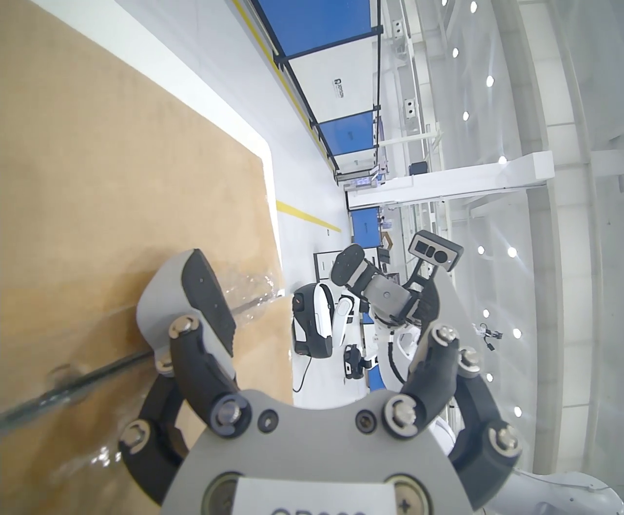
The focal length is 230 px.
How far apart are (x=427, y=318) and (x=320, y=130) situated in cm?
436.6

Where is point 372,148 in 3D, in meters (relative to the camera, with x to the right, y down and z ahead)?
(1.107, -2.232, 4.700)

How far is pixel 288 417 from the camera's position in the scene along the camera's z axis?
59 millimetres

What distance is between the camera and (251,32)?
77.87 inches

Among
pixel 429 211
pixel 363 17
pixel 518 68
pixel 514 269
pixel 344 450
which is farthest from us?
pixel 429 211

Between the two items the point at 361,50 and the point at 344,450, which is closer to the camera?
the point at 344,450

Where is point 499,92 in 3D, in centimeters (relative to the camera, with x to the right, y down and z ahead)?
(408.8, -372.0, 488.7)

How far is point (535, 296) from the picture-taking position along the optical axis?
500.0 cm

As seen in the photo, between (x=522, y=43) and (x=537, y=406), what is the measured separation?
7.74 meters

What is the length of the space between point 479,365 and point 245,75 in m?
2.48

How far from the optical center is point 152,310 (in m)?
0.08

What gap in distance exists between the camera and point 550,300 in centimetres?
467.8

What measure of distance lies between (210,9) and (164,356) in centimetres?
232.6

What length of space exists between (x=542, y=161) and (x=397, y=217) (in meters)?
3.44

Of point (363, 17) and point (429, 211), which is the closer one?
point (363, 17)

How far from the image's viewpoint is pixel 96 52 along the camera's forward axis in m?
0.08

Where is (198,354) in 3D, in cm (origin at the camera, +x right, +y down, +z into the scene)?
(-3.8, 3.1, 7.2)

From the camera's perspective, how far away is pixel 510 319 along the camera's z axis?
5582mm

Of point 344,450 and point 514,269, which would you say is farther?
point 514,269

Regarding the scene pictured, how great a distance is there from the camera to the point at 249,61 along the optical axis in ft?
6.41

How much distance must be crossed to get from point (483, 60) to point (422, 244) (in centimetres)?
732.4

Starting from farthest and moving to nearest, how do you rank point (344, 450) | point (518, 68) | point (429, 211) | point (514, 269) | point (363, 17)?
point (429, 211), point (514, 269), point (518, 68), point (363, 17), point (344, 450)

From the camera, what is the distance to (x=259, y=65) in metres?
2.11
